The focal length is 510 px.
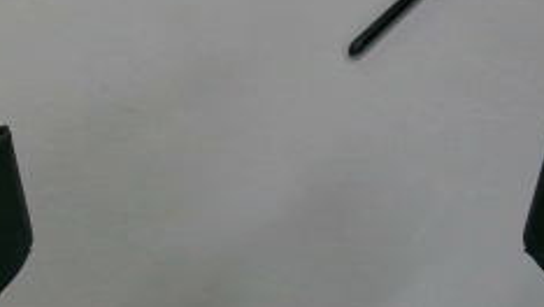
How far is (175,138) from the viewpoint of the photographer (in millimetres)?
177

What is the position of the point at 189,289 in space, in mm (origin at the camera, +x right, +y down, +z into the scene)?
(-25, 41, 149)

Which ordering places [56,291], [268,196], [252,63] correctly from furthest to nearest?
1. [252,63]
2. [268,196]
3. [56,291]

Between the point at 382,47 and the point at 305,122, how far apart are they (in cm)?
5.3

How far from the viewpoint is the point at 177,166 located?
0.561 feet

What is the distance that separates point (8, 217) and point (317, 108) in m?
0.130

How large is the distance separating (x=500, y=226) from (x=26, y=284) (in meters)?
0.155

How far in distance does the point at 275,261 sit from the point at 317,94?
7.0 centimetres

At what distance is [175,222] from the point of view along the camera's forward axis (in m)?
0.160

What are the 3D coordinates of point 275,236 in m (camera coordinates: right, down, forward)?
(0.001, 0.027, 0.162)

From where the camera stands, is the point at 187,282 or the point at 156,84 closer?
the point at 187,282

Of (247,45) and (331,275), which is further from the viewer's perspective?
(247,45)

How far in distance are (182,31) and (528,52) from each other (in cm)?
14.7

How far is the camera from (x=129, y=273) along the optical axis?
5.88 inches

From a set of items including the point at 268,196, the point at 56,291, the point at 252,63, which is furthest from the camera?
the point at 252,63

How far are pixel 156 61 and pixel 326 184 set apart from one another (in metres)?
0.080

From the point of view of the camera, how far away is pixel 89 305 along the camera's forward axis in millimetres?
143

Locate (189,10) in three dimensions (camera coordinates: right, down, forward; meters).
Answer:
(-0.034, -0.059, 0.211)

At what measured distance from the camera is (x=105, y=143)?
17.3 cm

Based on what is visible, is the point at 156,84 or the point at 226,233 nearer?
the point at 226,233

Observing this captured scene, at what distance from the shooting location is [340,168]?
0.179m

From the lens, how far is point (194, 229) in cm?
16.0

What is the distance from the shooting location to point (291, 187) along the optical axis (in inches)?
6.80
